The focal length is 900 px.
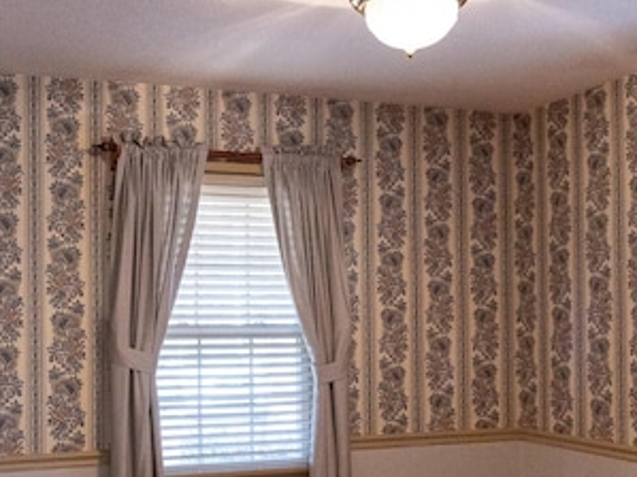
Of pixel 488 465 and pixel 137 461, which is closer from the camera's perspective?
pixel 137 461

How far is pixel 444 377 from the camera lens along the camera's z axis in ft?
16.0

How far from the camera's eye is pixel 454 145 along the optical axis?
5012 mm

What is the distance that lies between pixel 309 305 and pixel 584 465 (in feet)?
5.23

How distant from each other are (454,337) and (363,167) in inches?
41.5

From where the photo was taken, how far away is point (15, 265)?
3.96 meters

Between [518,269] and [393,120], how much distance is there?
1.08 meters

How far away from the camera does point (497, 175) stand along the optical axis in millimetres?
5110

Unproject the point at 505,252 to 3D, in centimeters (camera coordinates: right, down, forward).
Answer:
(103, 8, 509)

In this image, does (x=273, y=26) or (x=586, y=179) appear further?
(x=586, y=179)

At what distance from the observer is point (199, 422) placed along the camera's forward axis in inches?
168

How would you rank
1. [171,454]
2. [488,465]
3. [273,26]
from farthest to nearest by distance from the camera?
1. [488,465]
2. [171,454]
3. [273,26]

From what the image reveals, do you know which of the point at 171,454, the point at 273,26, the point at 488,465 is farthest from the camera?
the point at 488,465

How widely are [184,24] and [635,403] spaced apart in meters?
2.66

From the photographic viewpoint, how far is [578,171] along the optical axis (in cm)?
471

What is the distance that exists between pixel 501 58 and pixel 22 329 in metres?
2.45

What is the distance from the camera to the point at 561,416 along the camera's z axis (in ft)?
15.6

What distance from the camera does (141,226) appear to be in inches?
162

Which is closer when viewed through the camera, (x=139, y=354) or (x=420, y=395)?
(x=139, y=354)

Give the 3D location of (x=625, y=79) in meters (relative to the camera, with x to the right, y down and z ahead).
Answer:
(1.43, -0.74, 4.42)

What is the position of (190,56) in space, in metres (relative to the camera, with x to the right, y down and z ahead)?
(-0.55, -0.78, 3.87)

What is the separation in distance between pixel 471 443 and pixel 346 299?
113 cm

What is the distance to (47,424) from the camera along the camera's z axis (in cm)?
396
